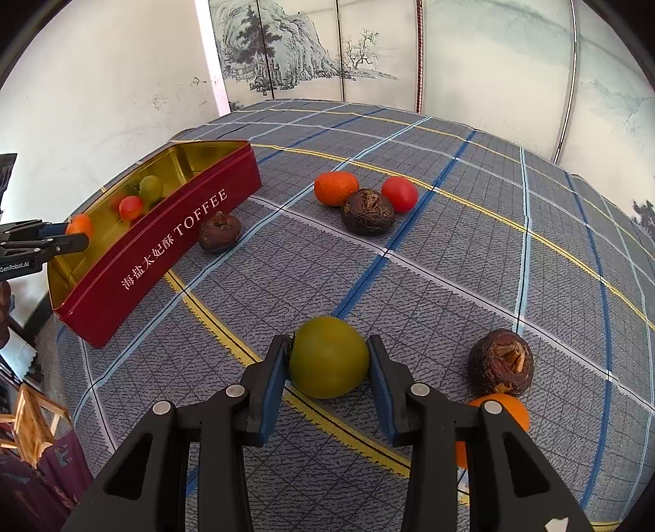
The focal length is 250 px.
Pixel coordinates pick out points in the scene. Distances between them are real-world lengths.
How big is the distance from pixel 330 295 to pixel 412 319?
51 mm

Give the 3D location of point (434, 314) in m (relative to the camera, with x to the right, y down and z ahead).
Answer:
(0.063, 0.022, 0.138)

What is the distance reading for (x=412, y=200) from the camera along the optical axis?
18.4 centimetres

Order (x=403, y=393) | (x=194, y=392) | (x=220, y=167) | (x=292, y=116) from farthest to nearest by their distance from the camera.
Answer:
(x=292, y=116)
(x=220, y=167)
(x=194, y=392)
(x=403, y=393)

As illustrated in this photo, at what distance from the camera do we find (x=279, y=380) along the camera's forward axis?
0.296 feet

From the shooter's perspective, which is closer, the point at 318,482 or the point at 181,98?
the point at 318,482

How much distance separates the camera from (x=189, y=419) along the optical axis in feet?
0.208

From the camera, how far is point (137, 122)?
1.044 meters

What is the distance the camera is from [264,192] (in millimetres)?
238

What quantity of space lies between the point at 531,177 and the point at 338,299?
0.349m

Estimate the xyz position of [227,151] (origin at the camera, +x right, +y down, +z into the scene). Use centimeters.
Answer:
(-11.1, -14.3, 24.3)

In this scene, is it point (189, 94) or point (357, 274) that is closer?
point (357, 274)

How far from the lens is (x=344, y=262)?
169 millimetres

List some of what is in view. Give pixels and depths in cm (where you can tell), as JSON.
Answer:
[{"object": "brown water chestnut", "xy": [500, 362]}, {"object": "orange fruit", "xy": [516, 411], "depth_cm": 6.9}]

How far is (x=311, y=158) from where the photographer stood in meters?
0.286

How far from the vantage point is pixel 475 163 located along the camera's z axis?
0.270 m

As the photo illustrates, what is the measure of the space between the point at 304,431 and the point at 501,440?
0.086m

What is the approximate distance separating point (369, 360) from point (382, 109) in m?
0.562
